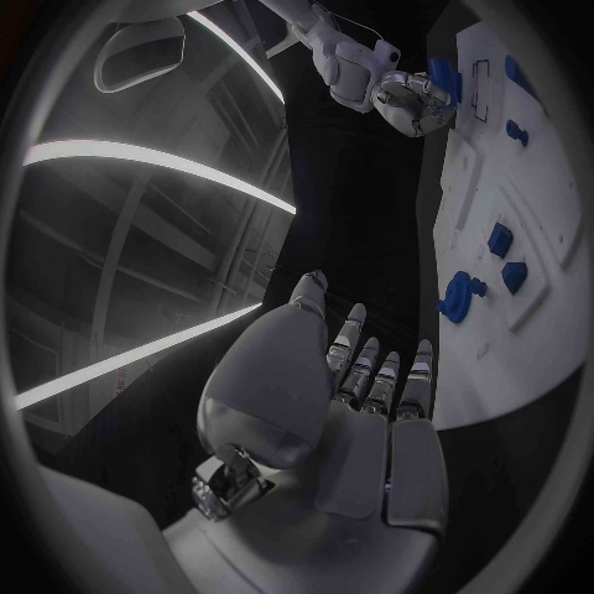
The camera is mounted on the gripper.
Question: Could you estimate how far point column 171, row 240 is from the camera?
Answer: 1856 mm

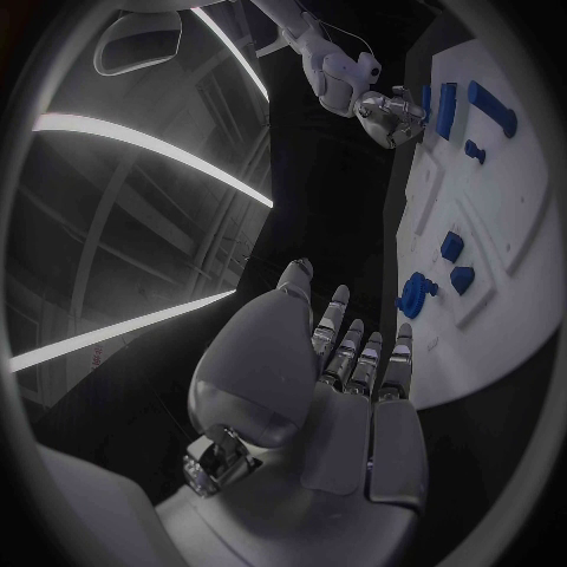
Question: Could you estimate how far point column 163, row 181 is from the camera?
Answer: 1724 mm

